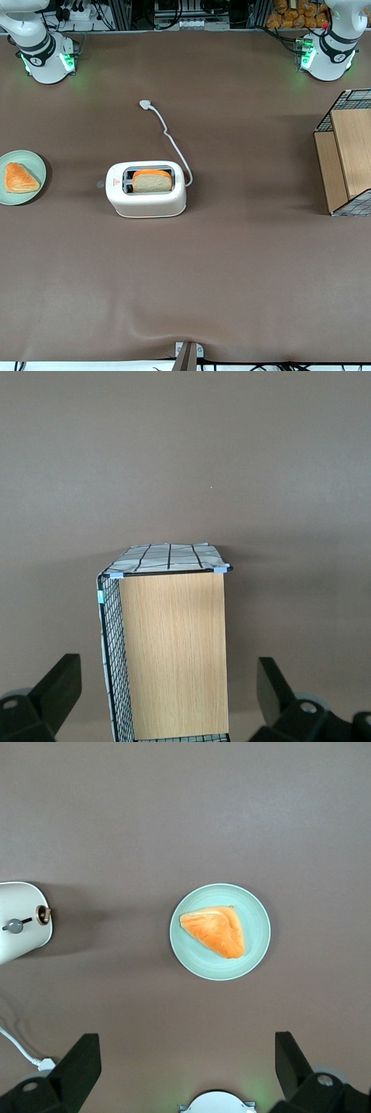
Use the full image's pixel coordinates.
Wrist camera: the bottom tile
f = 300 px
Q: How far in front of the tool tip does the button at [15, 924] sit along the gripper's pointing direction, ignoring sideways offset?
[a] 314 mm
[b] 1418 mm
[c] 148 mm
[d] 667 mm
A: a
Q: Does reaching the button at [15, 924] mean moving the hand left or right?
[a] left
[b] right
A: a
